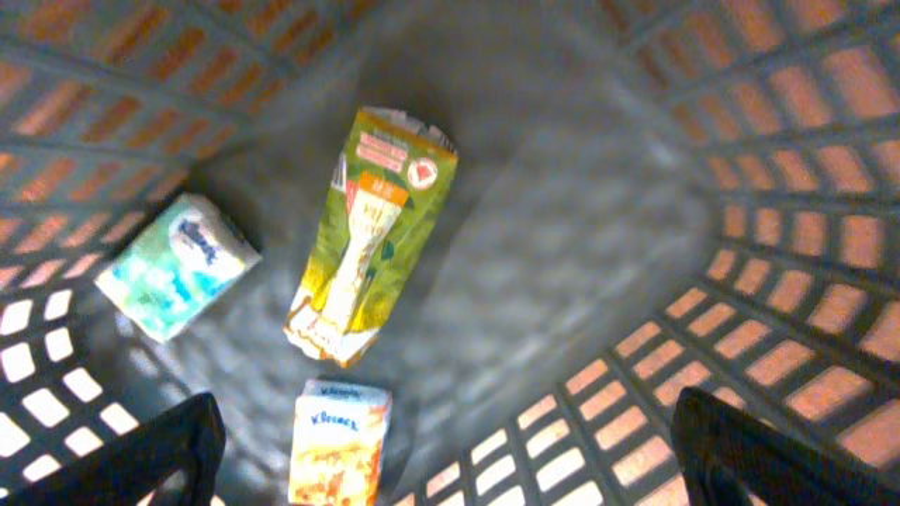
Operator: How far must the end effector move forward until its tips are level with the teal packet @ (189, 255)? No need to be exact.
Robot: 6 inches more.
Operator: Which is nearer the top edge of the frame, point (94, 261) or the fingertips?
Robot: Point (94, 261) is nearer the top of the frame than the fingertips.
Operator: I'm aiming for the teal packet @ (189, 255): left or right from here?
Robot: left
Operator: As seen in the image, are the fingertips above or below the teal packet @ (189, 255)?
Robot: In the image, the fingertips are below the teal packet @ (189, 255).
